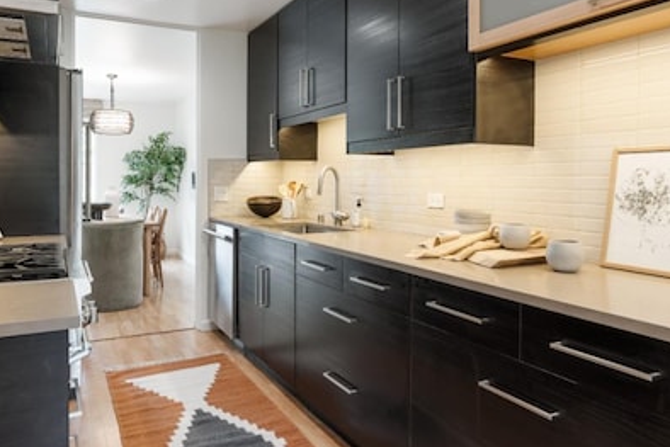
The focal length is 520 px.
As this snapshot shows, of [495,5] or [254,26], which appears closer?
[495,5]

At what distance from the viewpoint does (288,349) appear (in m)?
2.89

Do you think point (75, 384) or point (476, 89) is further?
point (75, 384)

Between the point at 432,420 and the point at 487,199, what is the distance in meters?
1.09

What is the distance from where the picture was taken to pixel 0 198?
275cm

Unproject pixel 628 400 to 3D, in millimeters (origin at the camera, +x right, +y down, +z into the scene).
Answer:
(642, 389, 1212)

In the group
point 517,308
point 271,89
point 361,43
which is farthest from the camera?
point 271,89

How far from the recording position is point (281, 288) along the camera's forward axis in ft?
9.69

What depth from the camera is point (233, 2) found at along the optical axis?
349 centimetres

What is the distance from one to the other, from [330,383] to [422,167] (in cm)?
124

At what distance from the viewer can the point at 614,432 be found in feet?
4.09

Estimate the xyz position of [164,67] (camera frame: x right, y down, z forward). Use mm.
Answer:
(-1936, -1765, 5717)

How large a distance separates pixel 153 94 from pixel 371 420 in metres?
6.65

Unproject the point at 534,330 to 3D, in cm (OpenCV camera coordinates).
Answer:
(52, 28, 143)

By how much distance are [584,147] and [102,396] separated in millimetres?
2662

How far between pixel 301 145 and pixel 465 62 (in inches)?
76.0

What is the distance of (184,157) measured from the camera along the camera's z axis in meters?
7.82

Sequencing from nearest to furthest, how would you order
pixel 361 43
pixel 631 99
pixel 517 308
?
pixel 517 308 < pixel 631 99 < pixel 361 43

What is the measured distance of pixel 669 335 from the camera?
112cm

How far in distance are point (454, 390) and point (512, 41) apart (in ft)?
4.03

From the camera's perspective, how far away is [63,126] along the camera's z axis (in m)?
2.90

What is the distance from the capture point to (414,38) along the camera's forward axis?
92.8 inches

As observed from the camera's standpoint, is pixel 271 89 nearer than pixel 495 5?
No
